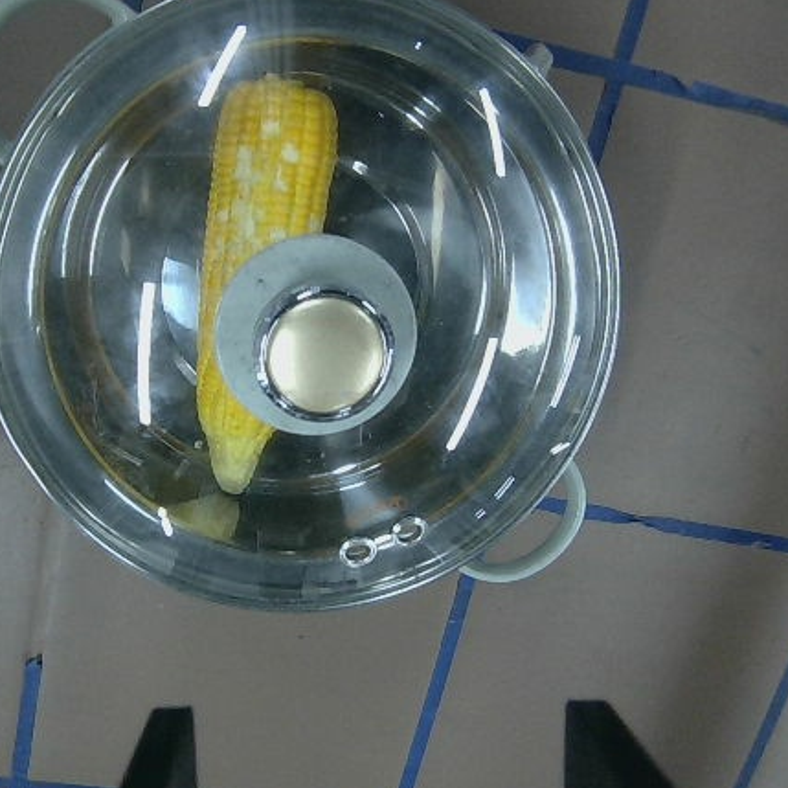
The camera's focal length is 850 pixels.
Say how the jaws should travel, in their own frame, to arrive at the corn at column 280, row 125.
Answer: 0.026 m left; 0.163 m up; 0.192 m forward
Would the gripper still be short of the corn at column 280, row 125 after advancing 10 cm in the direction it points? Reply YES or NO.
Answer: YES
